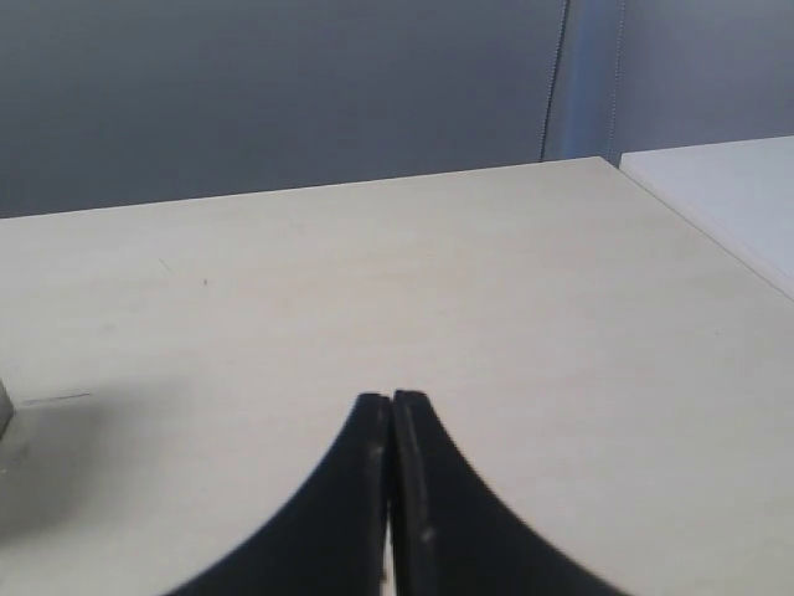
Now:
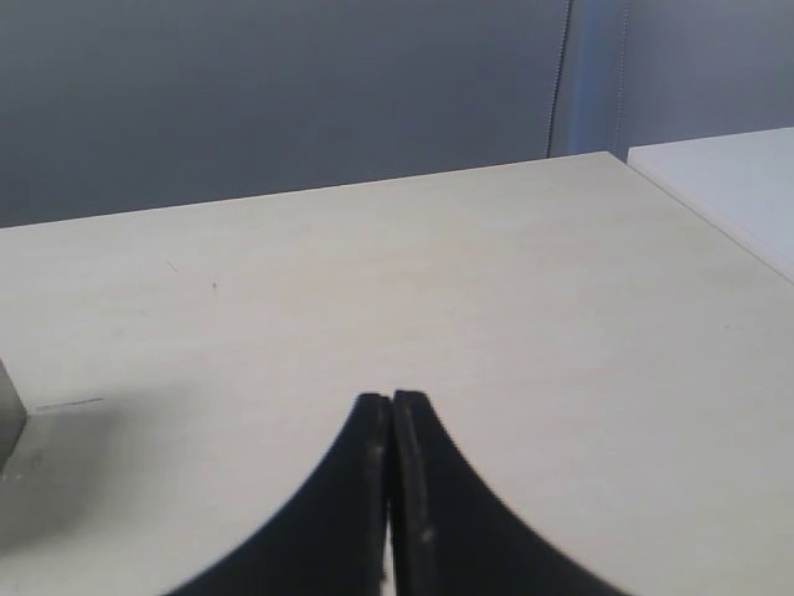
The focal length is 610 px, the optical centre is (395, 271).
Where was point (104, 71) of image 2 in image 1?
[98, 64]
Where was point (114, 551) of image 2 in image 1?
[101, 549]
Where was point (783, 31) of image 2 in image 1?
[777, 41]
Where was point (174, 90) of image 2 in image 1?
[168, 84]
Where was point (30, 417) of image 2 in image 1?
[16, 412]
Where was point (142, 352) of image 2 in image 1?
[131, 347]
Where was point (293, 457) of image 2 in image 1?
[284, 456]
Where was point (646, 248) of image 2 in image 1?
[639, 254]
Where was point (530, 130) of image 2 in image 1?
[524, 134]
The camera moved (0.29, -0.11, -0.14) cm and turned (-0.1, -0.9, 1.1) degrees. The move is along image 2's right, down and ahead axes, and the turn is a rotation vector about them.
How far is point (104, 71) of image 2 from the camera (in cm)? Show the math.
In image 1: (98, 64)
Lens distortion: small
Corrected for the turn = (98, 64) rotated by (0.1, 0.9, -1.1) degrees = (106, 70)
Parallax in x = 106 - 104 = 2 px, too small to triangulate
Depth ~ 80.0 cm
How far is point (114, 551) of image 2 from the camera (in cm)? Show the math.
In image 1: (101, 549)
Lens distortion: small
Corrected for the turn = (101, 549) rotated by (0.1, 0.9, -1.1) degrees = (118, 551)
Parallax in x = 118 - 114 = 4 px, too small to triangulate
Depth ~ 31.0 cm
